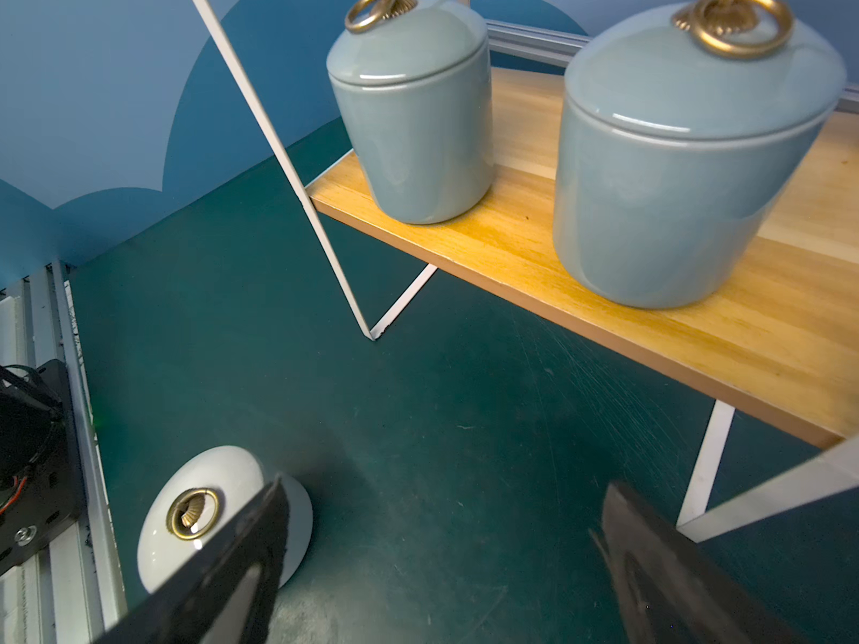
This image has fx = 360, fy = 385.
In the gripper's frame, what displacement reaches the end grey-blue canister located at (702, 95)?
right by 7.2 centimeters, up by 9.1 centimeters, forward by 5.0 centimeters
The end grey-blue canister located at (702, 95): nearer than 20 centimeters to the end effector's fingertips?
yes
